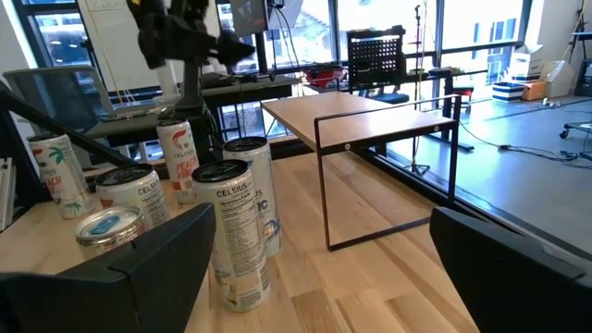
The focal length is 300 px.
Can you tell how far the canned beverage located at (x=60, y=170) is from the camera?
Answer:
52.2 centimeters
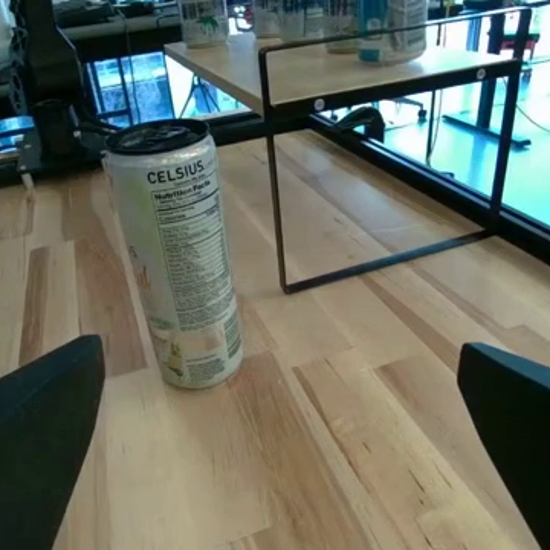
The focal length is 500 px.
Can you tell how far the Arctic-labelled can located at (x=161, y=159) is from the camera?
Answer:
23.4 centimeters
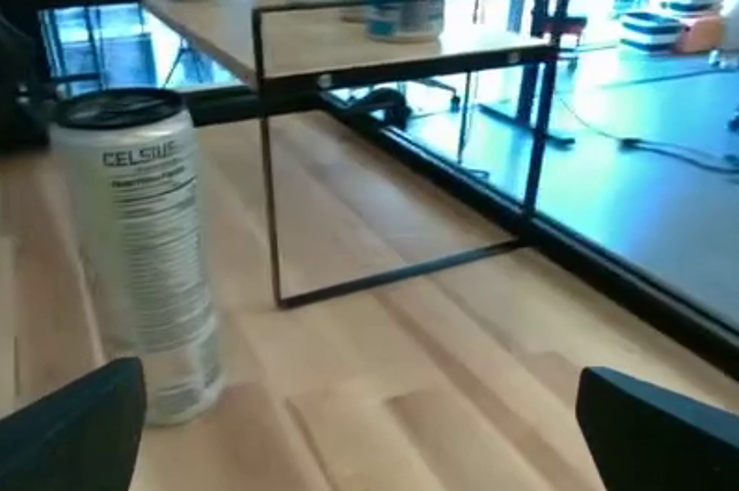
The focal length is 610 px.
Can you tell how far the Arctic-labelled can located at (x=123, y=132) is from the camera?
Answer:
22.5 centimeters
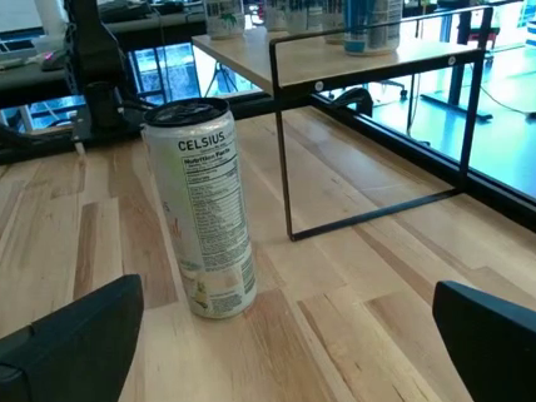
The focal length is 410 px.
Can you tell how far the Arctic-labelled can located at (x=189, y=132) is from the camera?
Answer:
23.4 centimeters
